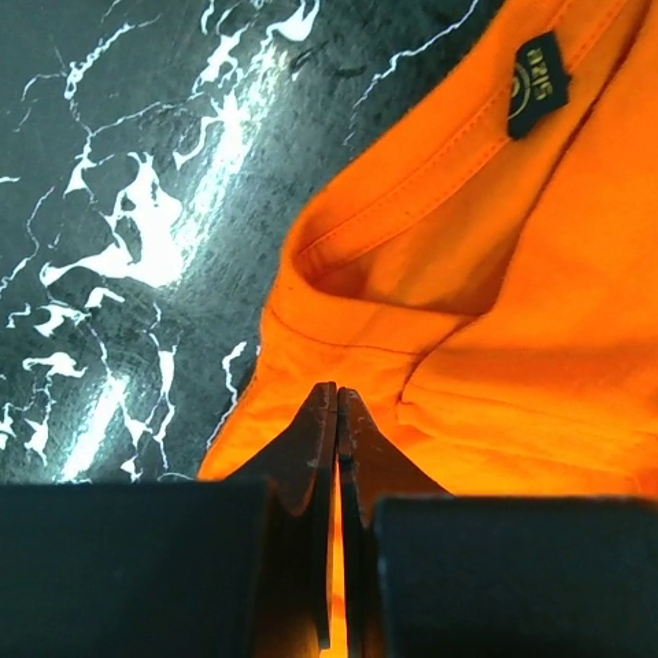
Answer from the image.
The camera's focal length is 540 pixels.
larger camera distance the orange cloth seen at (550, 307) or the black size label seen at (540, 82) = The orange cloth.
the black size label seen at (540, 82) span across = 1 cm.
